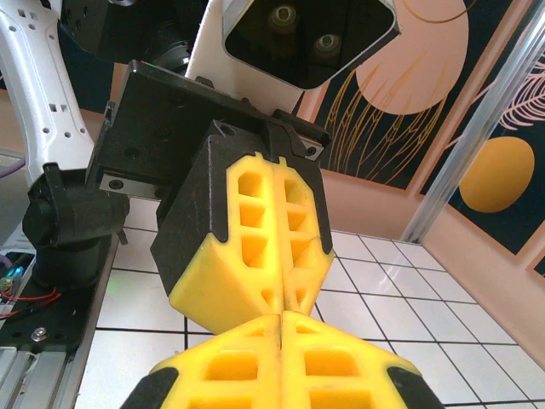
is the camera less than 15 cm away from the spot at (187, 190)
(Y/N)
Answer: Y.
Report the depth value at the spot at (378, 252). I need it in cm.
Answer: I'd estimate 74.7 cm.
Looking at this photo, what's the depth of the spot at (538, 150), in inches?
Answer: That's 26.9 in.
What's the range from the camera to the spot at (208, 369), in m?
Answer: About 0.068 m from the camera.
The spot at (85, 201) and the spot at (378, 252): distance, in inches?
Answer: Roughly 23.7 in.
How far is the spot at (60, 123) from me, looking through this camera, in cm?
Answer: It's about 33.9 cm away.
